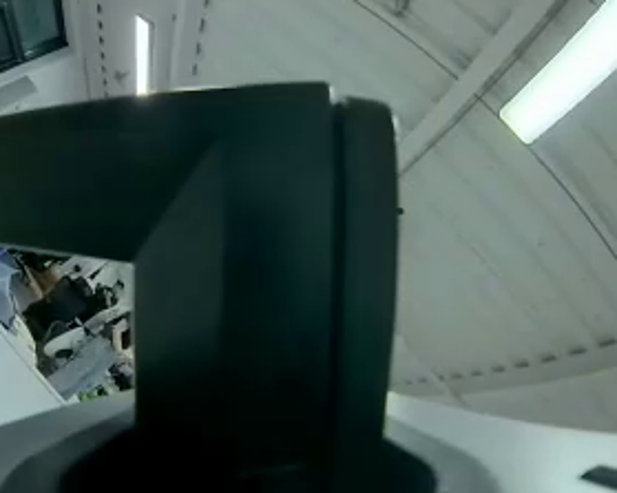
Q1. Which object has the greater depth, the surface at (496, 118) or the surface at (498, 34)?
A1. The surface at (496, 118).

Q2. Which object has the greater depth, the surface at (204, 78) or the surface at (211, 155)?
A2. The surface at (204, 78).

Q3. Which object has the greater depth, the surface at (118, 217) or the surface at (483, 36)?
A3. The surface at (483, 36).

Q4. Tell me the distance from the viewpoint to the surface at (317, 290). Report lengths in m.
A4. Estimated at 0.07 m.

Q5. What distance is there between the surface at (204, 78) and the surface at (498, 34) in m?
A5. About 2.42 m, straight-line.

